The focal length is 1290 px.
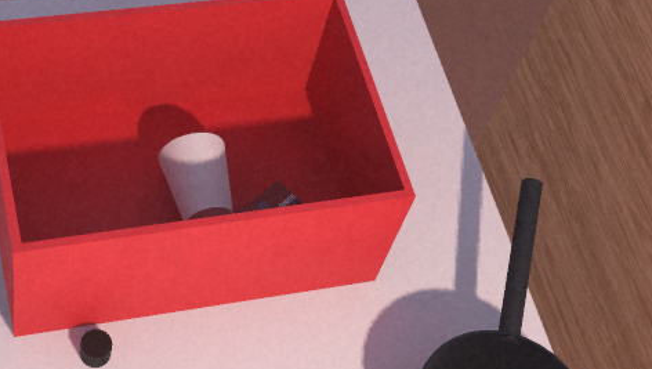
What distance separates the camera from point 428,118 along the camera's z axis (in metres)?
1.499

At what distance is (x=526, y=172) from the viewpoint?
6.361 feet

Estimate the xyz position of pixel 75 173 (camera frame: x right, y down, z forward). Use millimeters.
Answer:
(-268, -12, 1361)

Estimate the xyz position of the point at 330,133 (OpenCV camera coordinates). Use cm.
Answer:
(0.5, -5.6, 141.5)

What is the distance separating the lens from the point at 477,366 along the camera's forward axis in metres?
1.312

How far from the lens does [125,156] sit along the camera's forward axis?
4.544ft

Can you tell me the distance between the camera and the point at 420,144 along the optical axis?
4.844 ft

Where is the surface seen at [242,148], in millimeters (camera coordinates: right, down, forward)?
(-92, -40, 1421)

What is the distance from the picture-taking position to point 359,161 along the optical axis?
133.8cm

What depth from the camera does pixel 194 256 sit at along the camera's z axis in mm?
1209

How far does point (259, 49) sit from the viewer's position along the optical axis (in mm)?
1390

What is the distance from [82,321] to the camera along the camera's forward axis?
1.262 meters
